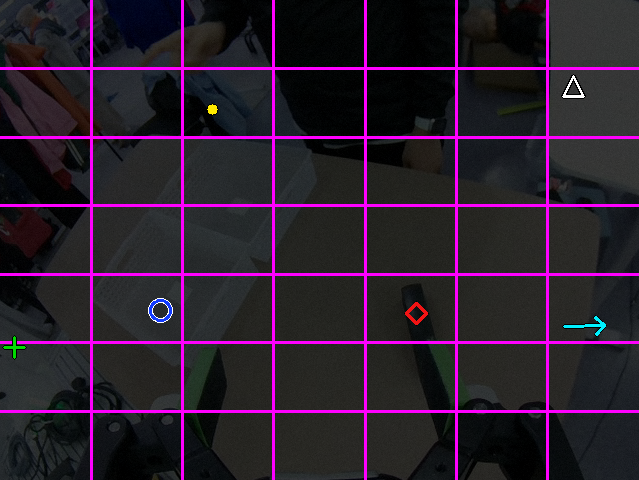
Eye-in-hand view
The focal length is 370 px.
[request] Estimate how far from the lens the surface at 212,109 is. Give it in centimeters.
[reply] 207.4 centimeters
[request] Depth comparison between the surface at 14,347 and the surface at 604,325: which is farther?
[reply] the surface at 14,347
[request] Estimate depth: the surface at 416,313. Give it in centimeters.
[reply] 44.8 centimeters
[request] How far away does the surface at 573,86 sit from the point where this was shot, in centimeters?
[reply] 65.9 centimeters
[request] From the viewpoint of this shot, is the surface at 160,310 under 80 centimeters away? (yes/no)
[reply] yes
